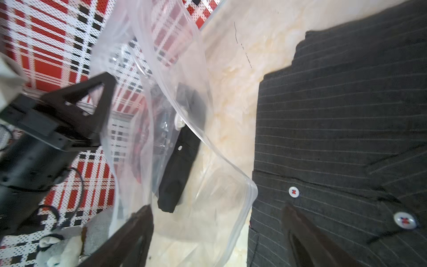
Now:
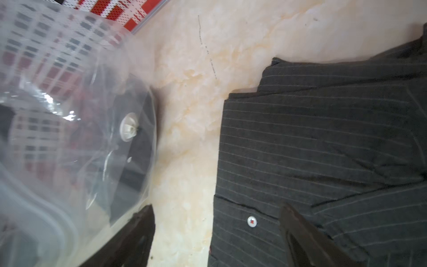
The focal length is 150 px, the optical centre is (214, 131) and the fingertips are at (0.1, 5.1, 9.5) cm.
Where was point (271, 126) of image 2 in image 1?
[309, 92]
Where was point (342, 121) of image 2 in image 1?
[393, 65]
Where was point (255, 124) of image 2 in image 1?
[291, 95]
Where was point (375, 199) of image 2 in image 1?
out of view
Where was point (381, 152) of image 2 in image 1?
out of view
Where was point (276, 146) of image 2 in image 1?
[316, 111]
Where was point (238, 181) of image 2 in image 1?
[276, 152]
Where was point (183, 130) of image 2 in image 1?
[222, 119]
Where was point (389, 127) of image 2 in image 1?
out of view
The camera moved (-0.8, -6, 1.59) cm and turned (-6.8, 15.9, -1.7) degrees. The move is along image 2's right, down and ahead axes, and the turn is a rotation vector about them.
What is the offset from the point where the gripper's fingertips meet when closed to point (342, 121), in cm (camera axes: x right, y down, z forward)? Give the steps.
Same point in image 1: (393, 65)
Lens distortion: small
Without the rotation = (393, 65) rotated by (6.8, -15.9, 1.7) degrees = (323, 65)
Disparity in y = 65 - 121 = -56 px
Pixels from centre = 65 - 131 = -66 px
Depth = (focal length * move down - pixels from centre * move ahead) / disparity = (150 * (-6) - (-66) * 1.59) / (-56) = (-900 - (-104.94)) / (-56) = -795.06 / (-56) = 14.2 cm
Right of the camera ≈ 12.2 cm
Down from the camera ≈ -0.8 cm
From the fingertips = (right, down, depth) - fingertips = (12.2, -0.8, 14.2) - (0.1, 5.1, 9.5) = (12.1, -5.9, 4.7) cm
Is that point where the fingertips would close? no
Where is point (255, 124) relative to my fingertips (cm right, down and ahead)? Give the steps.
Same point in image 1: (291, 95)
Lens distortion: small
Without the rotation = (291, 95) rotated by (6.8, -15.9, 1.7) degrees = (247, 82)
Disparity in y = 82 - 124 = -42 px
Pixels from centre = 82 - 131 = -49 px
Depth = (focal length * move down - pixels from centre * move ahead) / disparity = (150 * (-6) - (-49) * 1.59) / (-42) = (-900 - (-77.91)) / (-42) = -822.09 / (-42) = 19.6 cm
Right of the camera = (x - centre x) * depth / focal length = (255 - 214) * 19.6 / 150 = 5.4 cm
Down from the camera = (y - centre y) * depth / focal length = (124 - 131) * 19.6 / 150 = -0.9 cm
From the fingertips = (right, down, depth) - fingertips = (5.4, -0.9, 19.6) - (0.1, 5.1, 9.5) = (5.3, -6.0, 10.1) cm
Is that point where the fingertips would close? no
